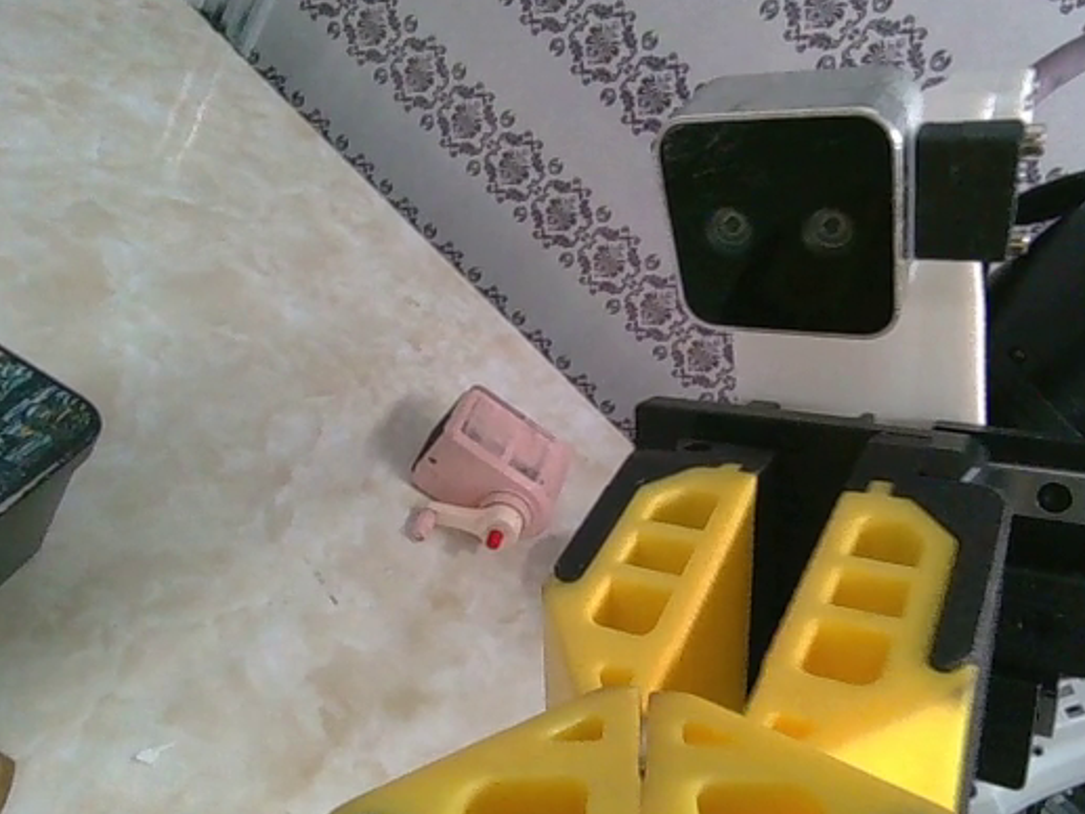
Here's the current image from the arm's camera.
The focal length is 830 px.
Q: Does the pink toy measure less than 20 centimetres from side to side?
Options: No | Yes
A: Yes
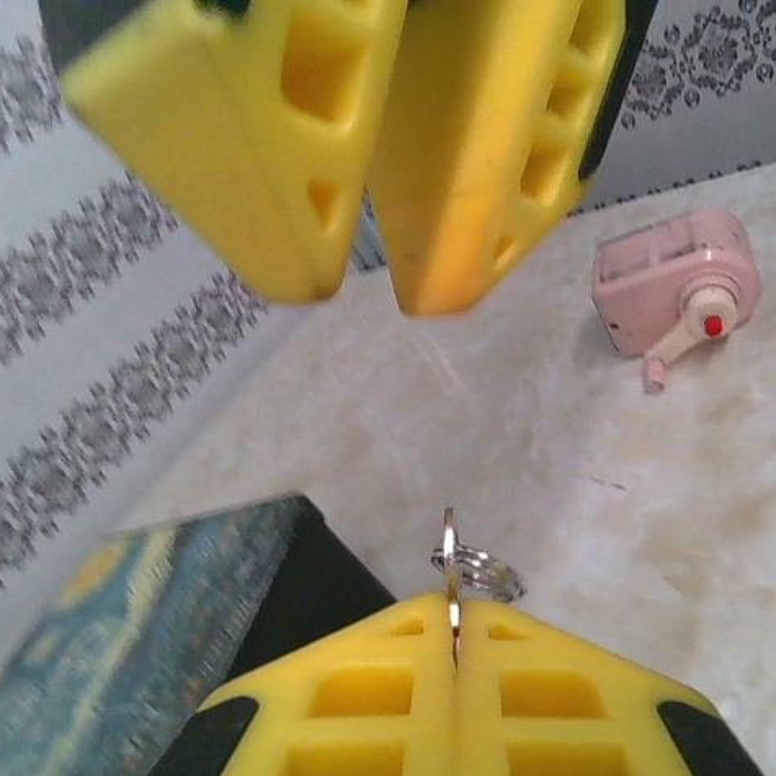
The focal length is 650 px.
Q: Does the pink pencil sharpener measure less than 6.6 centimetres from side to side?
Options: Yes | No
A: No
